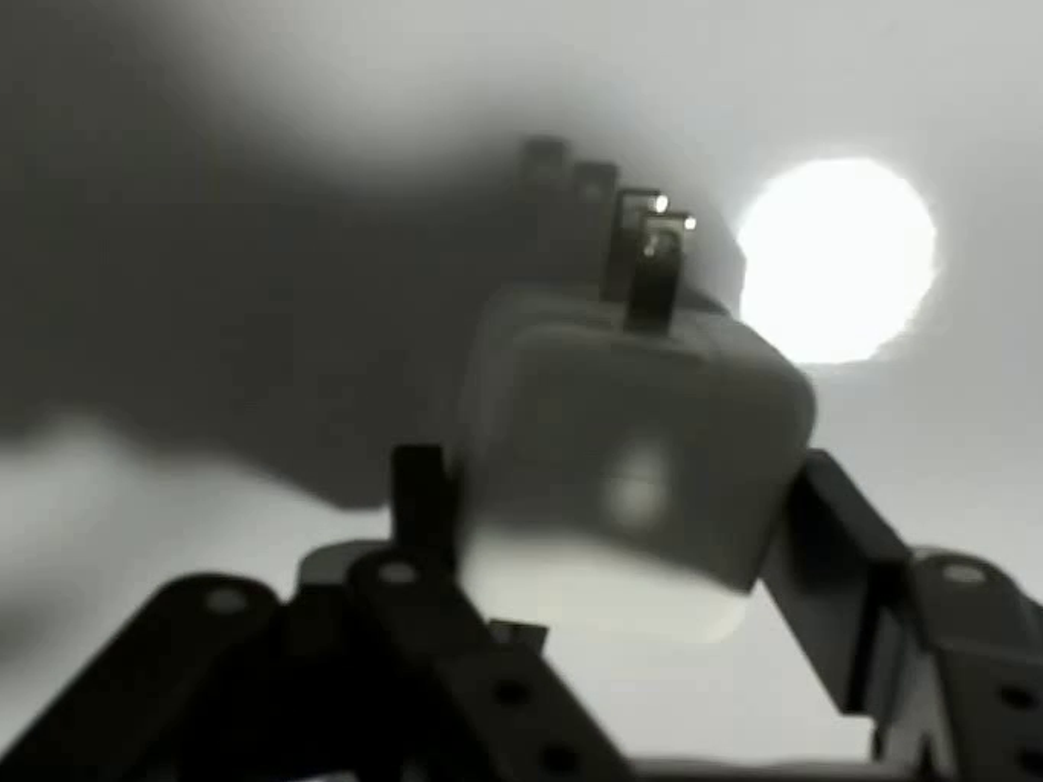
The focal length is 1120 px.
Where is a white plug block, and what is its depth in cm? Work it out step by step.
Pixel: (636, 426)
Endpoints: (457, 445), (787, 490)
Span in pixels = √((787 - 457)² + (490 - 445)²) = 333 px
True span ≈ 4.5 cm
Distance from the camera = focal length × true span / span in pixels = 1120 × 4.5 / 333 = 15.1 cm
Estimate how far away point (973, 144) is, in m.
0.171
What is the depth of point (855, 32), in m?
0.162
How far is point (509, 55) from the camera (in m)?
0.157
